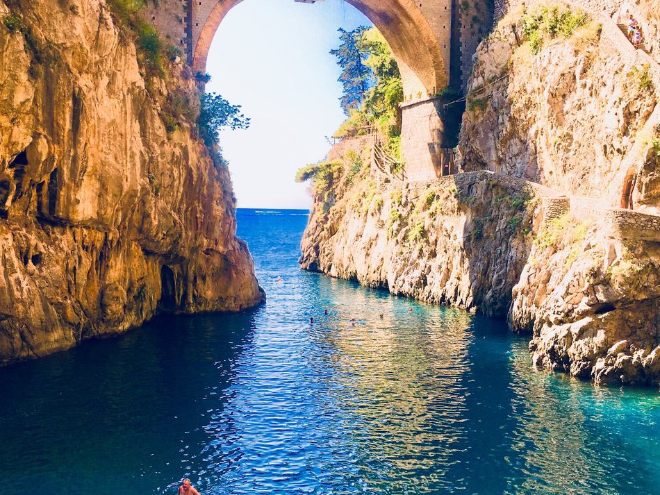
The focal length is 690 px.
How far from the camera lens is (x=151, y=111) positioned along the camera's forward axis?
34.7 m

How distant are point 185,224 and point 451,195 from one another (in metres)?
17.2

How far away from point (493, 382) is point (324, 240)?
141 feet

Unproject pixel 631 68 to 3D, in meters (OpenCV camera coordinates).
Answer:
(14.05, -8.40, 33.24)

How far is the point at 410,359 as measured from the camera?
1165 inches

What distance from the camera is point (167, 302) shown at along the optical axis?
4048cm

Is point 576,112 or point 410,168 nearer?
point 576,112

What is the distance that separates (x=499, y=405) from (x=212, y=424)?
9.33m

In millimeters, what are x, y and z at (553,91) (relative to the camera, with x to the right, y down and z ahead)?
(12179, -8521, 38597)

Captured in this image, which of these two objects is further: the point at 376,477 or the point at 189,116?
the point at 189,116

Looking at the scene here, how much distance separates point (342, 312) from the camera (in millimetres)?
42270

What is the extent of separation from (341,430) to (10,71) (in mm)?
17431

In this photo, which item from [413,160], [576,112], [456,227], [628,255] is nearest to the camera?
[628,255]

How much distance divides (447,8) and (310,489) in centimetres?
3897

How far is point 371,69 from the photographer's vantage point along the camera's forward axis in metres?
69.1

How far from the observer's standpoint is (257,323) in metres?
38.1

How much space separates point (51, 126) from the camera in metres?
27.1

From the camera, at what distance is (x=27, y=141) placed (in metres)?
25.9

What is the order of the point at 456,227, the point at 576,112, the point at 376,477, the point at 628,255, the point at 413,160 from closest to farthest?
1. the point at 376,477
2. the point at 628,255
3. the point at 576,112
4. the point at 456,227
5. the point at 413,160

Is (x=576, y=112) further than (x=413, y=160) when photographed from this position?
No

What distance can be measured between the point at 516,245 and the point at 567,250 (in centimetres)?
705

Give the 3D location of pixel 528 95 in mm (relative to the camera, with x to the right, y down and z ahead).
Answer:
(11529, -8880, 41055)

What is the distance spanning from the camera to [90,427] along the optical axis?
19703mm
